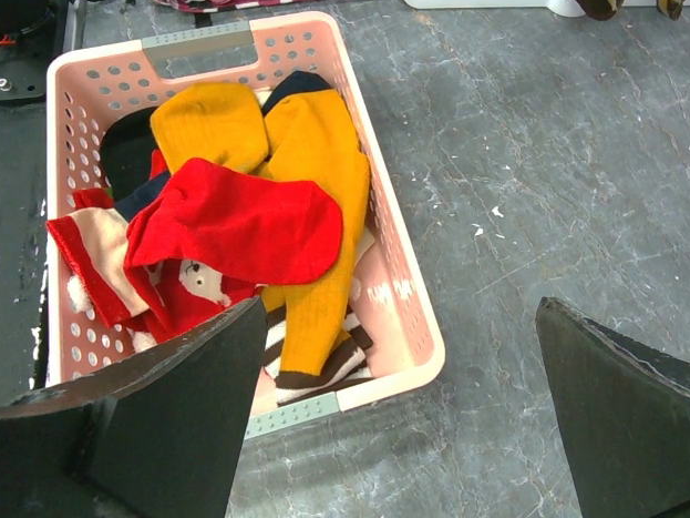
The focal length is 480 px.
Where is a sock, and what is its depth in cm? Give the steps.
Location: (207, 127)
Endpoints: (152, 128), (263, 127)
Apparent span = sqrt((263 - 152)^2 + (128 - 127)^2) = 111 px
True span ≈ 8.6 cm
Depth = focal length * true span / apparent span = 480 * 8.6 / 111 = 37.2 cm
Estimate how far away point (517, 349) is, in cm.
35.9
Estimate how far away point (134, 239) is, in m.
0.27
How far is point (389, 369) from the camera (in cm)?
34.3
